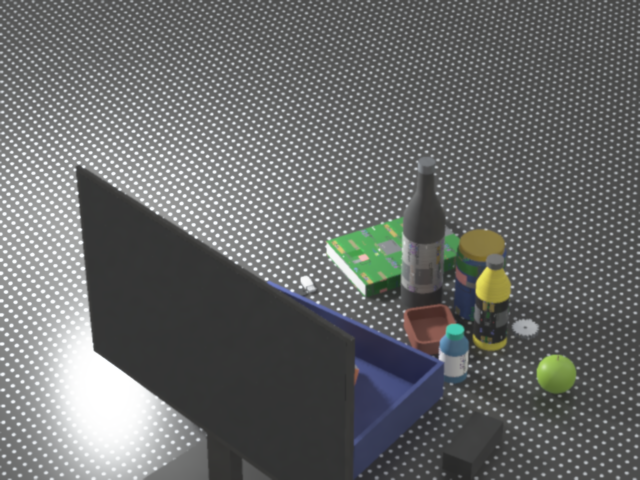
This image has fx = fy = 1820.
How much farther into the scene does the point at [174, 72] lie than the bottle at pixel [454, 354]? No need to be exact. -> Around 0.9 m.
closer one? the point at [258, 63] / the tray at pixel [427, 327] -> The tray at pixel [427, 327].
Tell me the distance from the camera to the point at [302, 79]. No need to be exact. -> Around 4.0 m.
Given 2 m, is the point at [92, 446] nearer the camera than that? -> No.
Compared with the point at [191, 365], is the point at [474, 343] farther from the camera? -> Yes.
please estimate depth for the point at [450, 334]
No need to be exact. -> Around 3.1 m.
